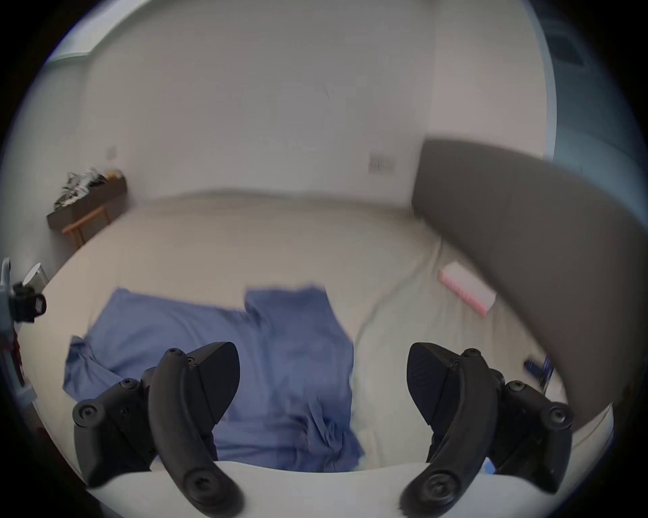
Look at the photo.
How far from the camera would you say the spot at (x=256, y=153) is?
100.2 cm
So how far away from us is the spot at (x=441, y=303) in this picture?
46.5 cm
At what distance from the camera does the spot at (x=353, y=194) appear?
119.4 cm
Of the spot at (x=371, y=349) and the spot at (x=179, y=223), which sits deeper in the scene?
The spot at (x=179, y=223)
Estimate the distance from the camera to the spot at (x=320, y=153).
103.9 cm
